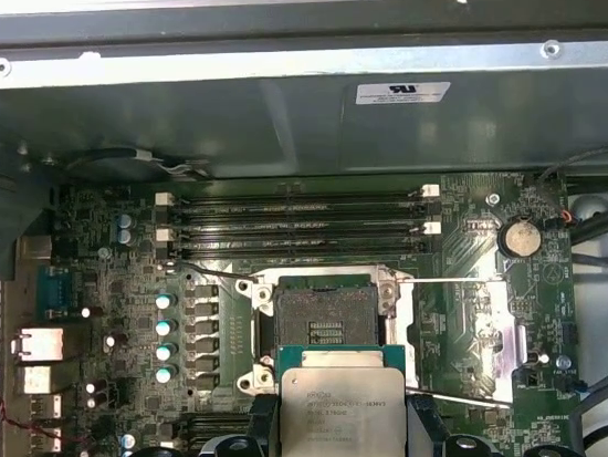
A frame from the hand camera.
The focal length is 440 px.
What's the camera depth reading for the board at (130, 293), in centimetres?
25.6 cm

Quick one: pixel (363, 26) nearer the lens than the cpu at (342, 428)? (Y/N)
Y

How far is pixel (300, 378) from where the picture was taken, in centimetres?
15.3 cm

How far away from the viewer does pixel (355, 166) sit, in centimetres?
24.4 cm

